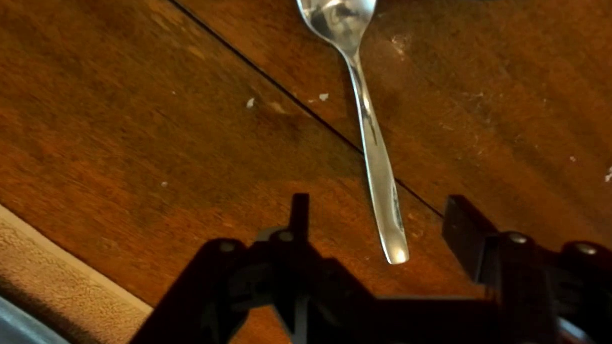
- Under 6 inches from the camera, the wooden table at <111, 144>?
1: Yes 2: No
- 2: No
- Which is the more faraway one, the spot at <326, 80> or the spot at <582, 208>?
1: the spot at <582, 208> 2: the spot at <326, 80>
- 1: the spot at <582, 208>
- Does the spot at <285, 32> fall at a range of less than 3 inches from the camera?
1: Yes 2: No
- 2: No
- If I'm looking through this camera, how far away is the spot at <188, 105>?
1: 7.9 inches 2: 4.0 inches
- 1: 7.9 inches
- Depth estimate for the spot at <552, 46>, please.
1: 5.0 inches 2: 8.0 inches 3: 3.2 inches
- 2: 8.0 inches
